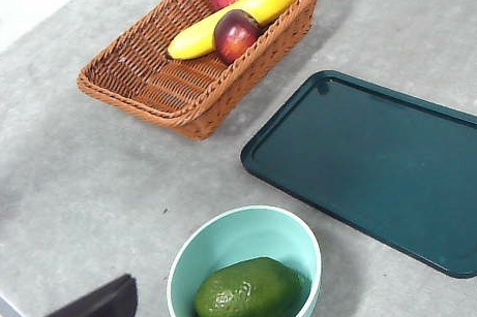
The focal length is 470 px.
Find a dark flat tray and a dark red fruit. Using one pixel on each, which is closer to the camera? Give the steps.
Dark flat tray: at (398, 167), depth ≈ 44.5 cm
Dark red fruit: at (236, 31), depth ≈ 53.4 cm
Compare the depths: 44.5 < 53.4
Closer: dark flat tray
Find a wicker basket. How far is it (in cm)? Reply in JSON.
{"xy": [156, 85], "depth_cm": 59.5}
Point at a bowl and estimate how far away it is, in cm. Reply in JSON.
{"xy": [233, 235], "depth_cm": 40.0}
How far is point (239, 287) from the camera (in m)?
0.35
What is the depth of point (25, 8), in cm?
75.4
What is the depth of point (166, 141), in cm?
53.8
